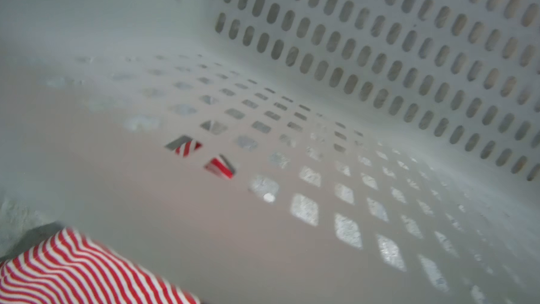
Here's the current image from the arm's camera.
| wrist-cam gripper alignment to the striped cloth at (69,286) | left by 8 inches, then down by 4 inches |
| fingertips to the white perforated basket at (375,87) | right by 3 inches, then up by 2 inches, then forward by 3 inches |
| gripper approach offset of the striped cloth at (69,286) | 2 inches |
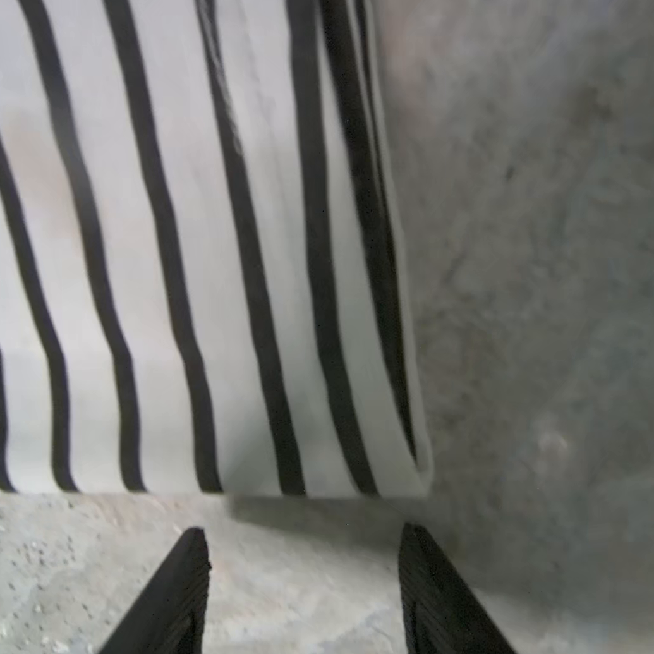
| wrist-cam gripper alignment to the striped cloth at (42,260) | left by 2 inches, then up by 2 inches |
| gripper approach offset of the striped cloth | 1 inch |
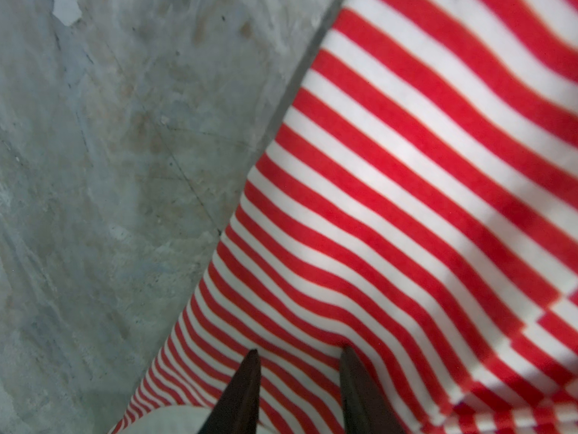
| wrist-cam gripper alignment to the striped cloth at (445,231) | right by 2 inches, then up by 2 inches |
